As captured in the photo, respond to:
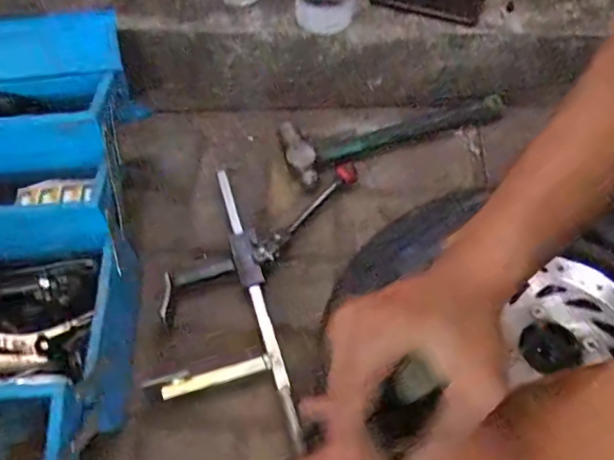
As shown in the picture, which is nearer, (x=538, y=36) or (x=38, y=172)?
(x=38, y=172)

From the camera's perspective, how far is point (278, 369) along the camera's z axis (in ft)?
1.92

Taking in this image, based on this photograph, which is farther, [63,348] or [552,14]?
[552,14]

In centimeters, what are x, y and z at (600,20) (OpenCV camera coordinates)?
(42.3, -30.3, 72.8)

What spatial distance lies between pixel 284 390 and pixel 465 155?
1.433 feet

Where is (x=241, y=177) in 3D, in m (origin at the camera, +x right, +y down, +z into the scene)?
(-0.096, -0.078, 0.757)

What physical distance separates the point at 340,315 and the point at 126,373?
32.8cm

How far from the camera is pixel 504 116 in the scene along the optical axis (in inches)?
30.00

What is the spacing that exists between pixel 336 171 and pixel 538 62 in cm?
33.9

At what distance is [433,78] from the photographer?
2.445ft

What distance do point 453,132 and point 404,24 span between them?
0.17m

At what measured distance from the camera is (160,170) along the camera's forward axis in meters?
0.69

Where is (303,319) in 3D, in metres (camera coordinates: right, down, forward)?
(-0.004, 0.111, 0.643)

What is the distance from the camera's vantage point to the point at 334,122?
2.491 ft

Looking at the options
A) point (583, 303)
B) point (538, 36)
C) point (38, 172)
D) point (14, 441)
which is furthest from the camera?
point (538, 36)

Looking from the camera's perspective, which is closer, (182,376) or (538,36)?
(182,376)

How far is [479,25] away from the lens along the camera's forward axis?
72.6cm

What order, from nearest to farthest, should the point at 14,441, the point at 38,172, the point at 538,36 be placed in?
the point at 14,441 < the point at 38,172 < the point at 538,36

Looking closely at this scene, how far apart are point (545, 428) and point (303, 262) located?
16.98 inches

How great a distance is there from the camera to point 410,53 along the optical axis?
73.4 cm

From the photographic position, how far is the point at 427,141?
29.91 inches

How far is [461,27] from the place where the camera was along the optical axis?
0.72 m

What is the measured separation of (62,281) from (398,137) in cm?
48.9
